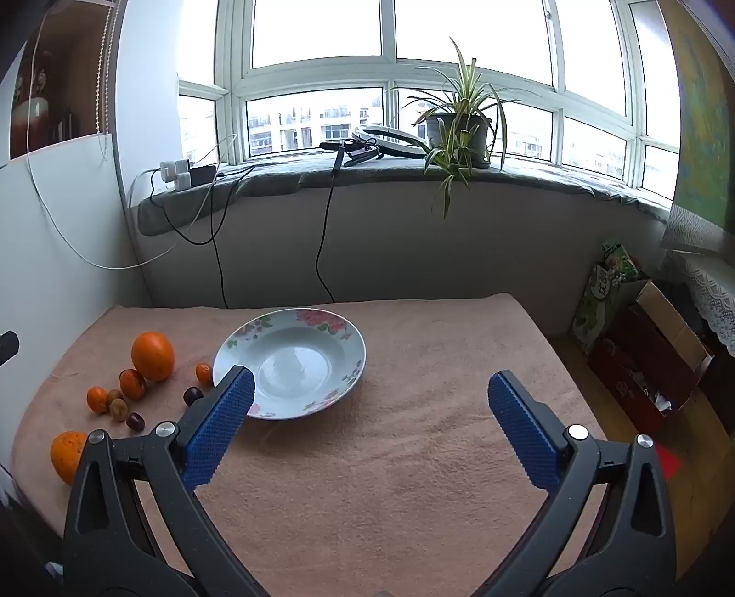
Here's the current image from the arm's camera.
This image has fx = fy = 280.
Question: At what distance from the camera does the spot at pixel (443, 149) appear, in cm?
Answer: 40.6 cm

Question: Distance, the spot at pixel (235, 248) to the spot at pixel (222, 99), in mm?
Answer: 939 mm

